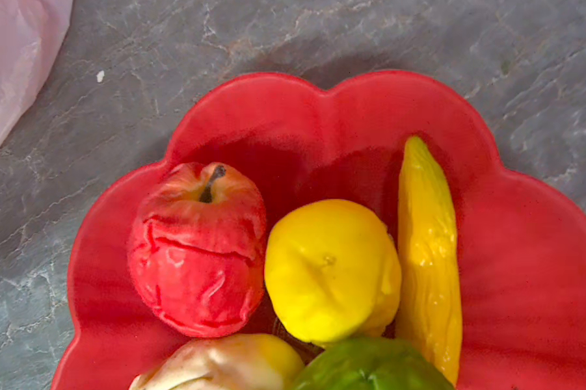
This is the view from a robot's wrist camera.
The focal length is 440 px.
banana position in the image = (430, 255)
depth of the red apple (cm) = 17.9
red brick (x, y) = Not in frame
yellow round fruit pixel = (329, 268)
